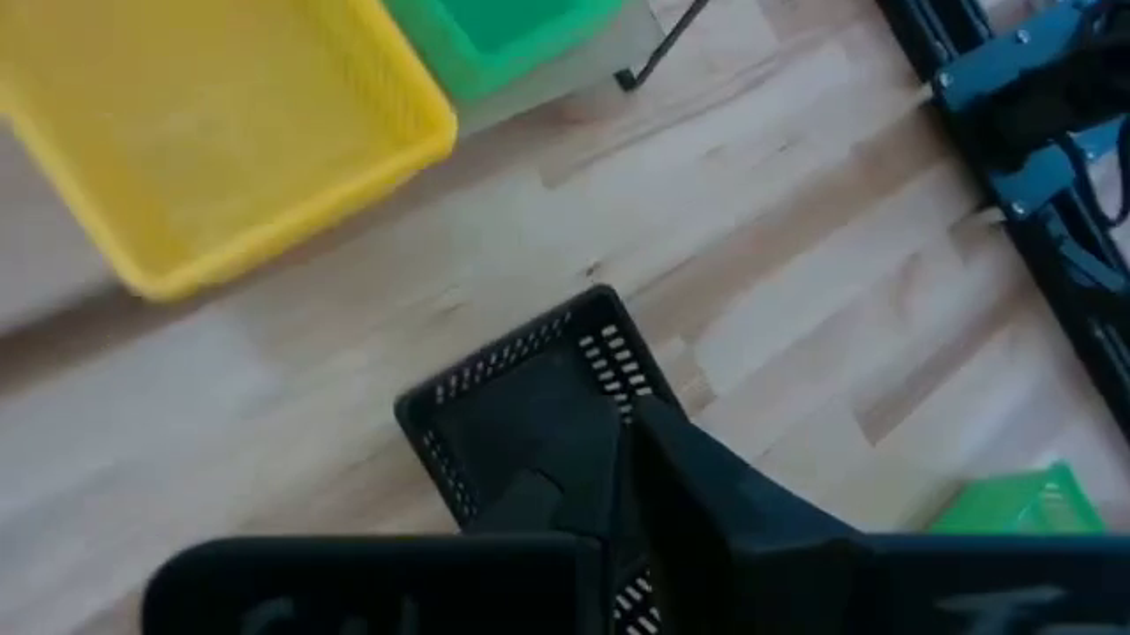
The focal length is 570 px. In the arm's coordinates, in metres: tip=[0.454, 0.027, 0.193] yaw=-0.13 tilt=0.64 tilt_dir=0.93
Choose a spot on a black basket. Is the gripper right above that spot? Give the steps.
Black basket: at (530, 415)
Where the gripper would land: (458, 433)
Error right in the image ~ 0.038 m
Error up in the image ~ 0.010 m
Image right, in the arm's axes = (cos(yaw), sin(yaw)) = (cos(-0.13), sin(-0.13)) = (0.992, -0.130)
Image up, in the arm's axes = (-sin(yaw), cos(yaw)) = (0.130, 0.992)
Move = error right * image right + error up * image up = 0.038 * (0.992, -0.130) + 0.010 * (0.130, 0.992) = (0.039, 0.005) m
New position = tip + move = (0.454, 0.027) + (0.039, 0.005) = (0.493, 0.032) m
Length of the move = sqrt(0.039**2 + 0.005**2) = 0.039 m
Lined up (within 0.02 m)? 0.039 >= 0.02, so no
